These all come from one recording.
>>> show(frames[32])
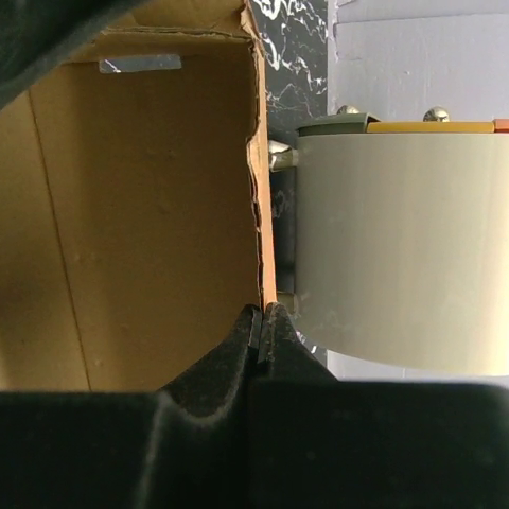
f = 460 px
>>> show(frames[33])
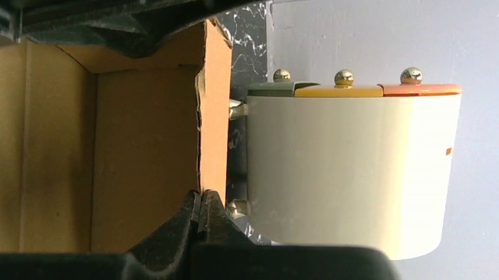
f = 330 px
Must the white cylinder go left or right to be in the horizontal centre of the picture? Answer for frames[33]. left
